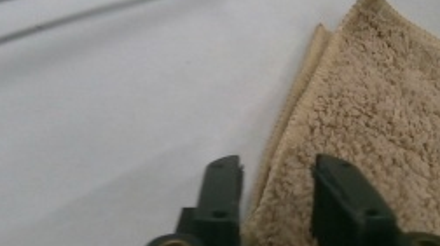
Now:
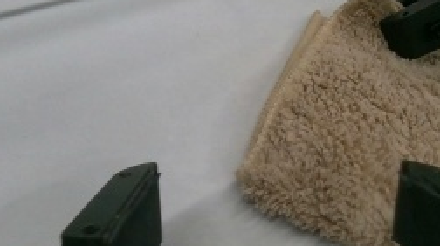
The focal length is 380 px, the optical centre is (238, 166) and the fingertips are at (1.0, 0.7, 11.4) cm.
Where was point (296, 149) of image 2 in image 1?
[304, 203]
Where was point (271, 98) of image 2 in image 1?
[275, 145]
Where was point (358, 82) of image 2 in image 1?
[372, 116]
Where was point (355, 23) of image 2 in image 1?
[360, 37]
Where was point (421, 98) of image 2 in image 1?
out of view
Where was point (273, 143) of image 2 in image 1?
[279, 199]
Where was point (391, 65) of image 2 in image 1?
[409, 87]
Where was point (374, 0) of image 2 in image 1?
[371, 8]
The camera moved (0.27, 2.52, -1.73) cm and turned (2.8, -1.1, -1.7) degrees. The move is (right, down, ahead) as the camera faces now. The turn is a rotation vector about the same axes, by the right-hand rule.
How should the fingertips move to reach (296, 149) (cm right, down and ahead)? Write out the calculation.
Same point in image 1: (304, 203)
Lens distortion: small
Corrected for the turn = (304, 203) rotated by (-2.8, 1.1, 1.7) degrees = (311, 224)
Parallax in y = 224 − 149 = 75 px
Pixels from centre = 224 − 166 = 58 px
Depth = (focal length × move down − pixels from centre × move ahead) ÷ parallax = (380 × 2.52 − 58 × (-1.73)) ÷ 75 = (957.6 − (-100.34)) ÷ 75 = 1057.94 ÷ 75 = 14.1 cm
Right of the camera = (x − centre x) × depth ÷ focal length = (296 − 238) × 14.1 ÷ 380 = 2.2 cm
Down from the camera = (y − centre y) × depth ÷ focal length = (149 − 166) × 14.1 ÷ 380 = -0.6 cm
From the fingertips = (right, down, depth) − fingertips = (2.2, -0.6, 14.1) − (1.0, 0.7, 11.4) = (1.2, -1.3, 2.7) cm
Between the fingers? no
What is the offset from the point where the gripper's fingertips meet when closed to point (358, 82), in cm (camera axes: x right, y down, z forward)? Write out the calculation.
Same point in image 1: (372, 116)
Lens distortion: small
Corrected for the turn = (372, 116) rotated by (-2.8, 1.1, 1.7) degrees = (381, 139)
Parallax in y = 139 − 82 = 57 px
Pixels from centre = 139 − 166 = -27 px
Depth = (focal length × move down − pixels from centre × move ahead) ÷ parallax = (380 × 2.52 − (-27) × (-1.73)) ÷ 57 = (957.6 − 46.71) ÷ 57 = 910.89 ÷ 57 = 16.0 cm
Right of the camera = (x − centre x) × depth ÷ focal length = (358 − 238) × 16.0 ÷ 380 = 5.1 cm
Down from the camera = (y − centre y) × depth ÷ focal length = (82 − 166) × 16.0 ÷ 380 = -3.5 cm
From the fingertips = (right, down, depth) − fingertips = (5.1, -3.5, 16.0) − (1.0, 0.7, 11.4) = (4.1, -4.2, 4.6) cm
Between the fingers? no
